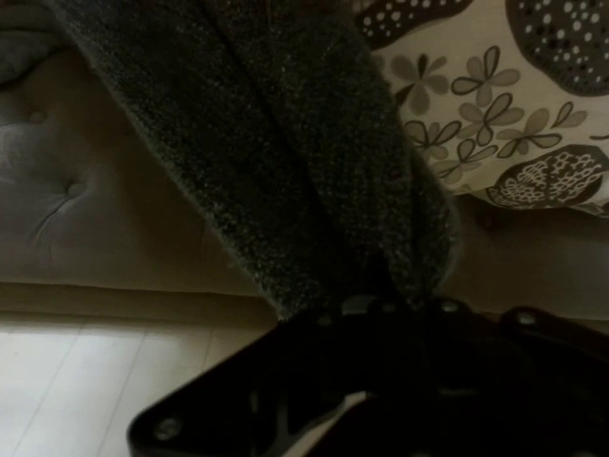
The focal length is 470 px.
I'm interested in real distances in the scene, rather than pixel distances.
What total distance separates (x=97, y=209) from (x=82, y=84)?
19.0 cm

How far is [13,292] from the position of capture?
1.847ft

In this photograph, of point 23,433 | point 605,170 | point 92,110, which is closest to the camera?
point 605,170

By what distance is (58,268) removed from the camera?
523 millimetres

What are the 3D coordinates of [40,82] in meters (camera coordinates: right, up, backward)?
(-0.346, 0.191, -0.617)

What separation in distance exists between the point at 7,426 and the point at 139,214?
0.272 meters

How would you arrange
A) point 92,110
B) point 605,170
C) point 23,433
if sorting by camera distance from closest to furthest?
point 605,170
point 23,433
point 92,110

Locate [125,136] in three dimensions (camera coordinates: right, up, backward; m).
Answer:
(-0.218, 0.112, -0.571)

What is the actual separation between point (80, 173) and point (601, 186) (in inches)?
22.10

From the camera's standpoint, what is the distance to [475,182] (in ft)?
1.441

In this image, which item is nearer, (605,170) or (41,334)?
(605,170)

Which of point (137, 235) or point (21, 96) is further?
point (21, 96)

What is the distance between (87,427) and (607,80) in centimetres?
59.4

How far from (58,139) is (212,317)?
28.8 cm

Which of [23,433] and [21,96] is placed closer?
[23,433]

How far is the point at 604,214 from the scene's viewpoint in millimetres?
522

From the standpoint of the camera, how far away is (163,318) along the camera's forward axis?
57.8 cm

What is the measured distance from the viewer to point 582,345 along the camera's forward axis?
10.8 cm

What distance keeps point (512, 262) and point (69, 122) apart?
557 mm

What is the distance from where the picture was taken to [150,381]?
0.536 m

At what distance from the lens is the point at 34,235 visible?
0.522 metres

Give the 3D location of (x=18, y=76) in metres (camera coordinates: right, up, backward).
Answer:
(-0.379, 0.202, -0.626)

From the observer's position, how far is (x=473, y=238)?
51.7cm
